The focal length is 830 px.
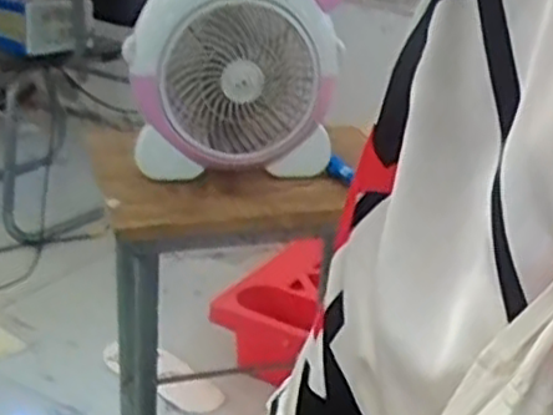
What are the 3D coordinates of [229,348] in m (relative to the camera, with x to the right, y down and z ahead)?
(-0.085, 0.256, 1.518)

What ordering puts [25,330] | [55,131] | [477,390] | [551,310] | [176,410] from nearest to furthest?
1. [551,310]
2. [477,390]
3. [176,410]
4. [25,330]
5. [55,131]

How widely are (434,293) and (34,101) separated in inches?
93.45

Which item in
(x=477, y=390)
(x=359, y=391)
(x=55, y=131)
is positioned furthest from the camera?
(x=55, y=131)

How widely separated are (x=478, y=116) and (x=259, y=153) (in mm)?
768

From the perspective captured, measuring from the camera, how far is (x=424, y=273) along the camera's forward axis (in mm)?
268

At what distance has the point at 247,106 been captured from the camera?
39.15 inches

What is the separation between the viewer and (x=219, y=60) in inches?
38.44

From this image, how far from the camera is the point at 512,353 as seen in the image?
23.8cm

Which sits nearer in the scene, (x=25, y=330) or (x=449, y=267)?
(x=449, y=267)

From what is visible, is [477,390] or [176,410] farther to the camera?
[176,410]

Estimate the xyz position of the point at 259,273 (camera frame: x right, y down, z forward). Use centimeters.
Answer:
(-3.2, 12.7, 160.5)

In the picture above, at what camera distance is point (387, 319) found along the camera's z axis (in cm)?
27.5

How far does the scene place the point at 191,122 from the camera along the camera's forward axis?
96.8 centimetres

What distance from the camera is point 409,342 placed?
0.269 metres

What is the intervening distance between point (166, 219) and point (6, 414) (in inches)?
25.12

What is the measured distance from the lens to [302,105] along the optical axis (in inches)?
40.74

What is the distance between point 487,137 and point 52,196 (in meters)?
2.324

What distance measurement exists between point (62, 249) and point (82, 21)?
0.526 metres

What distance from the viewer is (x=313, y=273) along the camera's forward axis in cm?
162.9

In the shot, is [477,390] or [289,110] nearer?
[477,390]

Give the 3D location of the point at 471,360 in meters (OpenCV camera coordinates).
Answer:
(0.059, 0.046, 0.251)

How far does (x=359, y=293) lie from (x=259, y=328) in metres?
1.201
